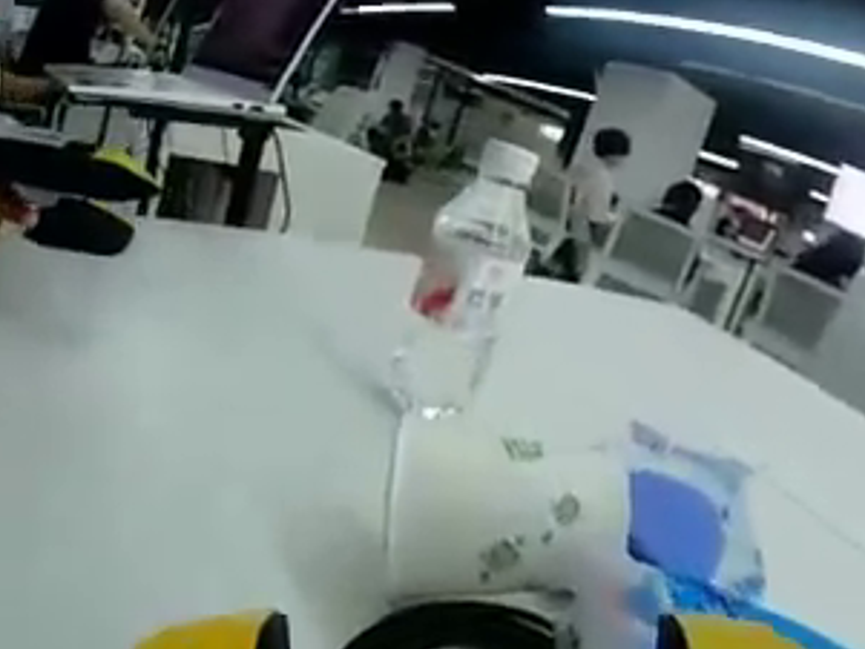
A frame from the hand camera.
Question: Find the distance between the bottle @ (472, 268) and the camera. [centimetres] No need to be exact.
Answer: Relative to the camera, the bottle @ (472, 268) sits at a depth of 35 centimetres.

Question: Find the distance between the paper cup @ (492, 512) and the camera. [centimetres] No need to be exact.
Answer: Relative to the camera, the paper cup @ (492, 512) sits at a depth of 21 centimetres.

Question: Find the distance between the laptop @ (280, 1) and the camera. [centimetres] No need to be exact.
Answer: Relative to the camera, the laptop @ (280, 1) sits at a depth of 69 centimetres.

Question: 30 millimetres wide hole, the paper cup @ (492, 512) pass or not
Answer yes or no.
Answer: No

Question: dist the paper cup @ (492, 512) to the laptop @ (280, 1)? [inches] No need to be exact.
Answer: The real-world distance between the paper cup @ (492, 512) and the laptop @ (280, 1) is approximately 30 inches.

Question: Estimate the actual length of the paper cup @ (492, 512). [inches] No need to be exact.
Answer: The physical length of the paper cup @ (492, 512) comes to roughly 3 inches.

